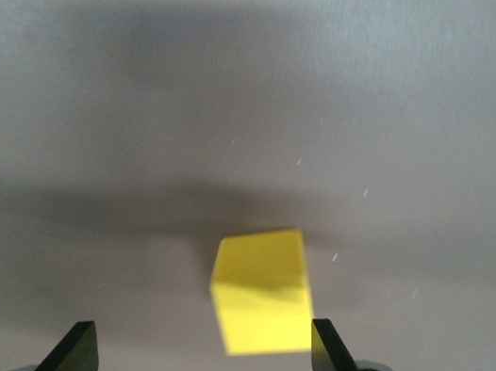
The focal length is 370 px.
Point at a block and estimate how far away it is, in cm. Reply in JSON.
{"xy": [260, 289], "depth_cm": 19.1}
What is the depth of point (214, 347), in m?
0.27
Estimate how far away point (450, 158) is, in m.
0.20
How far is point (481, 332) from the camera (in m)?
0.24
